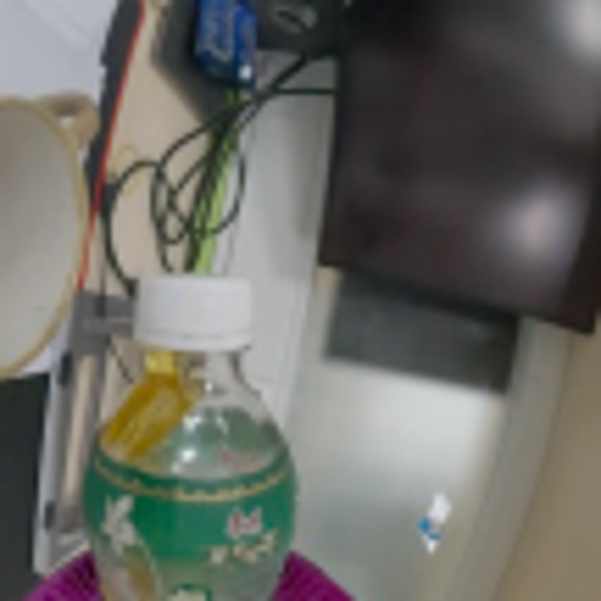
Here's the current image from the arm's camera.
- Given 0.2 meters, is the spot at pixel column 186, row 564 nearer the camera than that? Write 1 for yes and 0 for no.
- 1
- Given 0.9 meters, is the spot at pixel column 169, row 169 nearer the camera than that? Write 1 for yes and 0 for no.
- 1
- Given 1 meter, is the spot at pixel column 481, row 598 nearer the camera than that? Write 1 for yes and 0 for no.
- 1
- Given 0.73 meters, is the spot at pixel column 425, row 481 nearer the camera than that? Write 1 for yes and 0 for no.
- 1
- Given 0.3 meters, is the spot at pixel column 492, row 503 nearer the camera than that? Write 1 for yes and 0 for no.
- 0
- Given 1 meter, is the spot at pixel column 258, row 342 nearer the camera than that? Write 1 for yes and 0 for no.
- 1
